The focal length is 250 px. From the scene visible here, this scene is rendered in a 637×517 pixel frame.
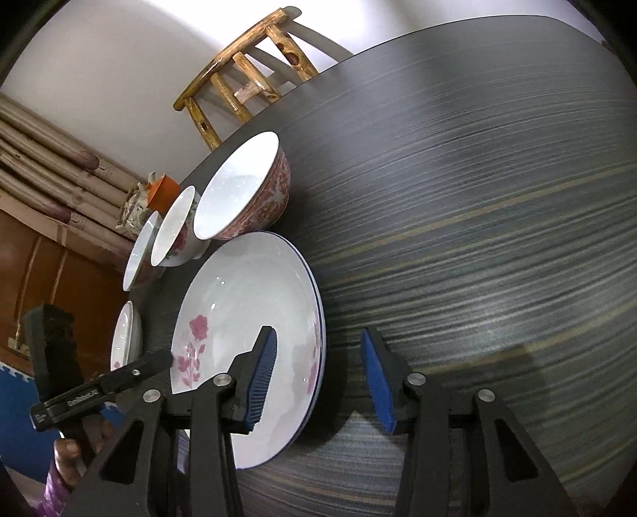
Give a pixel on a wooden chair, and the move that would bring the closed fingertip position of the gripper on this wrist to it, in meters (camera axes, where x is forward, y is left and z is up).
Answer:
(243, 83), offset (0.312, 0.177, 0.481)

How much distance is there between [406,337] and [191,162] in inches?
35.32

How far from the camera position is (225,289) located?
185 mm

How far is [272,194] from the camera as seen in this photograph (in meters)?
0.168

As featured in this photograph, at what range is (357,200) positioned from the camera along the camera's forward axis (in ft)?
0.518

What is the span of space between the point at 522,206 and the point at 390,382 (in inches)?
4.26

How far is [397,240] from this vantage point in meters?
0.130

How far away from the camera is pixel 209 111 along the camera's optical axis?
53.4 cm

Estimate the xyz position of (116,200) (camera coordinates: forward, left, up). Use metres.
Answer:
(0.721, 0.817, 0.283)

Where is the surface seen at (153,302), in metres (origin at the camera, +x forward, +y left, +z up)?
(0.344, 0.275, -0.055)

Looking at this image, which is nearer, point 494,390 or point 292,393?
point 494,390

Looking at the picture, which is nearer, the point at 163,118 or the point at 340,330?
the point at 340,330

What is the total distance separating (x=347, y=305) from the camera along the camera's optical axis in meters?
0.134

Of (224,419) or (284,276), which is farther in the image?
(284,276)

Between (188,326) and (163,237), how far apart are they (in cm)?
16.5

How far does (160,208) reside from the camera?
419mm

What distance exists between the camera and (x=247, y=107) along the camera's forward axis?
0.487 meters

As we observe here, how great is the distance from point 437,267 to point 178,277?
311mm
